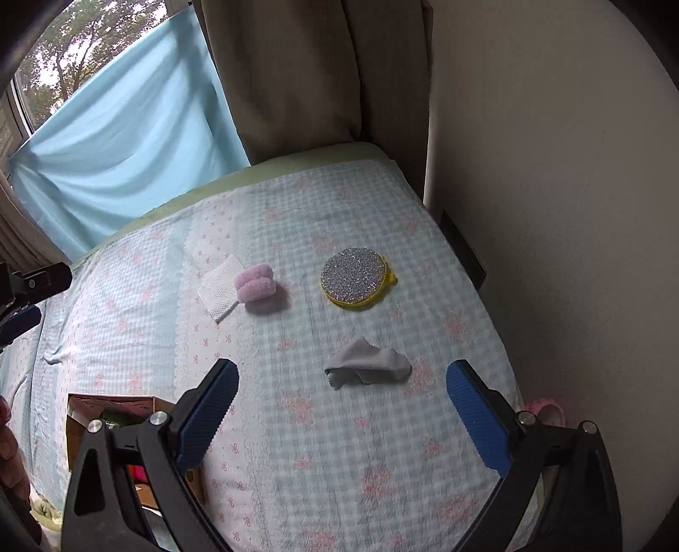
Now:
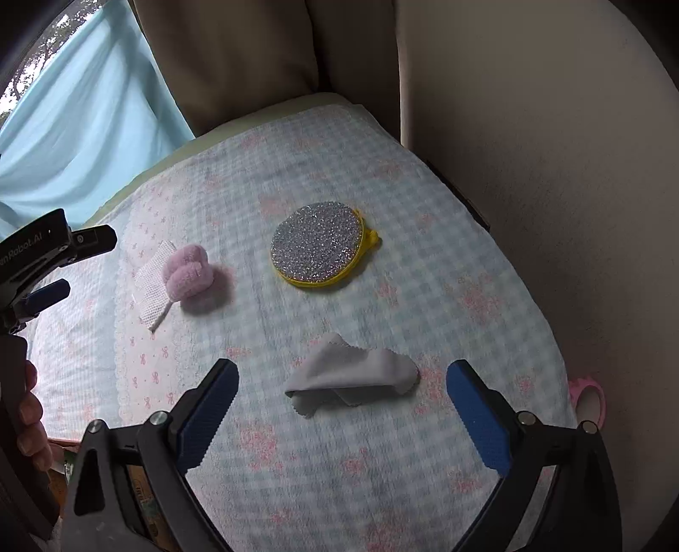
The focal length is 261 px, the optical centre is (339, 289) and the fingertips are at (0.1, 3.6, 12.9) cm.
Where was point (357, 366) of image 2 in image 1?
[372, 357]
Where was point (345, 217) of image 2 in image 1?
[374, 261]
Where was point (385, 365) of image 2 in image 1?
[390, 359]
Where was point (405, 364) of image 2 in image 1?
[403, 361]
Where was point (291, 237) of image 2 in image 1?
[336, 270]
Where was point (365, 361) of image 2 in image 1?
[378, 354]
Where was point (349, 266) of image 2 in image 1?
[374, 295]
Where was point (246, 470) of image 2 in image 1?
[285, 425]
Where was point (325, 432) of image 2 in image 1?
[346, 400]
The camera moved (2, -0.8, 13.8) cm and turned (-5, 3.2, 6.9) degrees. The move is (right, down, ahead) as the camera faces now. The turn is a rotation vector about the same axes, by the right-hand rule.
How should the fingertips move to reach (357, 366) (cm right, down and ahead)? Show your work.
Match in image 1: (372, 357)
Lens distortion: small
Corrected for the turn = (372, 357) rotated by (5, -3.2, -6.9) degrees = (363, 329)
Shift in y = 329 - 366 = -37 px
Pixels from centre = 329 - 289 = 40 px
Depth = (focal length × move down - pixels from centre × move ahead) / shift = (261 × (-0.8) - 40 × 13.8) / (-37) = (-208.8 - 552) / (-37) = -760.8 / (-37) = 20.6 cm
Right of the camera ≈ 1.4 cm
Down from the camera ≈ 6.3 cm
Offset = (right, down, depth) - fingertips = (1.4, 6.3, 20.6) - (0.1, 3.6, 12.9) = (1.3, 2.7, 7.7) cm
Between the fingers? no
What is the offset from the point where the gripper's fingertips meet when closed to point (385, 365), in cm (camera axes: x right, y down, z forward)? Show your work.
Match in image 1: (390, 359)
Lens distortion: small
Corrected for the turn = (390, 359) rotated by (5, -3.2, -6.9) degrees = (381, 329)
Shift in y = 329 - 365 = -36 px
Pixels from centre = 329 - 289 = 40 px
Depth = (focal length × move down - pixels from centre × move ahead) / shift = (261 × (-0.8) - 40 × 13.8) / (-36) = (-208.8 - 552) / (-36) = -760.8 / (-36) = 21.1 cm
Right of the camera ≈ 3.9 cm
Down from the camera ≈ 6.4 cm
Offset = (right, down, depth) - fingertips = (3.9, 6.4, 21.1) - (0.1, 3.6, 12.9) = (3.8, 2.8, 8.2) cm
Between the fingers? no
